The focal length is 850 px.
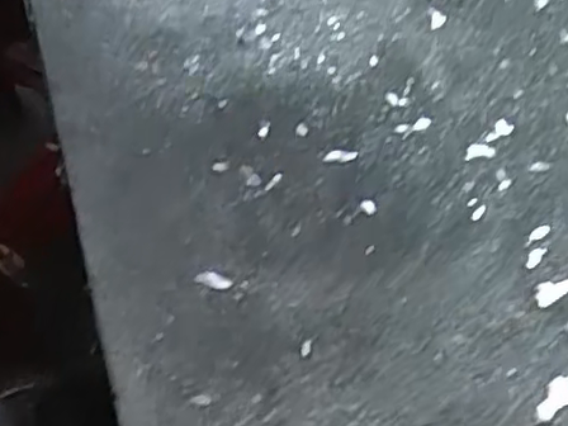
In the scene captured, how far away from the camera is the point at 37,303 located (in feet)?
3.579

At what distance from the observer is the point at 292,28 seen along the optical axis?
0.410 metres

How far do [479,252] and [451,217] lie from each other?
1.9cm

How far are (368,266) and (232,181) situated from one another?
0.071 metres

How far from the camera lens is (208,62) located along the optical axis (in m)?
0.400

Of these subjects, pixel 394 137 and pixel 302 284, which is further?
pixel 394 137

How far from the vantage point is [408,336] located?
31.1 cm

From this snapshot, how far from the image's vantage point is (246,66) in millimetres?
397

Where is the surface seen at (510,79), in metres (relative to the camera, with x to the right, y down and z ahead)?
(0.101, -0.060, 0.375)

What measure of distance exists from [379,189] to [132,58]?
14.0 cm

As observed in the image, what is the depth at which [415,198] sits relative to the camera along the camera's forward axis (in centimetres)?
34.5

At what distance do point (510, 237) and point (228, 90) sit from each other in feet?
0.476

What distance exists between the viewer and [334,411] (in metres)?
0.298

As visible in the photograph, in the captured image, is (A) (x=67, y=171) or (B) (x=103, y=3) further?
(B) (x=103, y=3)

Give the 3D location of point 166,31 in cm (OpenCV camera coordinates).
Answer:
(-5.7, -8.9, 41.5)

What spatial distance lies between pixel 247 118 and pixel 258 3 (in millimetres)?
78

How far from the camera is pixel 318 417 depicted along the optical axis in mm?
297

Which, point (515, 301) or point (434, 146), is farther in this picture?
point (434, 146)

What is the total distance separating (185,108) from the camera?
386mm

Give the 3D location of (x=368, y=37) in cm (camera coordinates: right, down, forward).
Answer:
(4.0, -8.3, 39.8)

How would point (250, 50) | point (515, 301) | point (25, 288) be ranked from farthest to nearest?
point (25, 288) → point (250, 50) → point (515, 301)

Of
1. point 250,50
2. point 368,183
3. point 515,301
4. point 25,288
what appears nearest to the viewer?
point 515,301

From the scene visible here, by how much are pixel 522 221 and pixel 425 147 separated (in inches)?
2.09
